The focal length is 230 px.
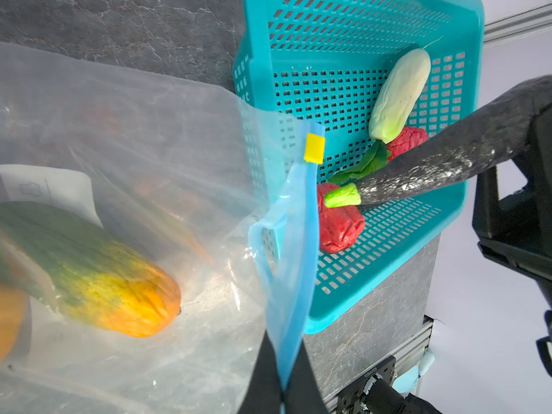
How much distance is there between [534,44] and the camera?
50.4 cm

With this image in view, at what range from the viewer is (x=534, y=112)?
0.132 metres

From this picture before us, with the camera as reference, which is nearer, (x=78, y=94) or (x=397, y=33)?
(x=78, y=94)

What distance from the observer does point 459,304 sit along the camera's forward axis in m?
0.628

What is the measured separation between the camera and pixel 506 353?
567 mm

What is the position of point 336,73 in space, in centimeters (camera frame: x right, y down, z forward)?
(7.8, -16.1, 29.8)

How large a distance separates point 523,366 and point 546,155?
70.8 cm

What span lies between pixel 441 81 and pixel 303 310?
395mm

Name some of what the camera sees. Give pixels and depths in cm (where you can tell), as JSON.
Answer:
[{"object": "teal basket", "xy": [257, 53], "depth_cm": 12.8}, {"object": "zipper", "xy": [300, 258]}, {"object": "eggplant", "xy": [443, 157], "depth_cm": 14.6}, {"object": "zip-top bag", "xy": [156, 136]}]

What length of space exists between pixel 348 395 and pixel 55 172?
0.565 meters

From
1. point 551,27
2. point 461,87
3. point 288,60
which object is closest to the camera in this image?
point 288,60

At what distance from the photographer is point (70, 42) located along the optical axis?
160 millimetres

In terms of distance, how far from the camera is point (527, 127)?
5.28 inches

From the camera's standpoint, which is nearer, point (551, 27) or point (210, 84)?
point (210, 84)

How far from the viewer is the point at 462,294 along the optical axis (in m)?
0.618

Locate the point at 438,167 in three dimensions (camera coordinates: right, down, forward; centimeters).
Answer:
(10.3, -2.4, 14.7)

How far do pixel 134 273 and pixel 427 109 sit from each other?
0.422 metres

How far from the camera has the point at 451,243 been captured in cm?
61.3
